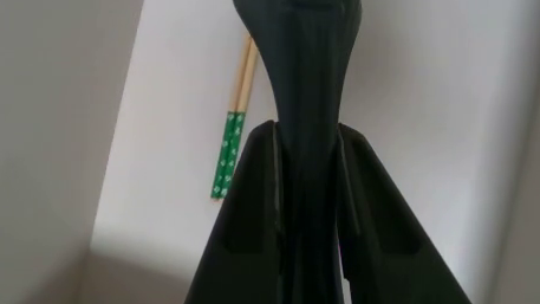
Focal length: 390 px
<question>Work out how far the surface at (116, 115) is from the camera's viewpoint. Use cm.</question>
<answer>Roughly 33.0 centimetres</answer>
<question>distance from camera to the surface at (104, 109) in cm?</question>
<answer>Roughly 31.5 centimetres</answer>
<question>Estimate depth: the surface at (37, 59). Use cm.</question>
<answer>Roughly 24.2 centimetres</answer>
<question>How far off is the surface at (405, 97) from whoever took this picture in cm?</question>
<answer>Roughly 29.9 centimetres</answer>
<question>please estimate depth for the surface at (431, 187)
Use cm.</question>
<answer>Roughly 29.4 centimetres</answer>
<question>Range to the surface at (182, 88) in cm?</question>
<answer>Roughly 32.4 centimetres</answer>
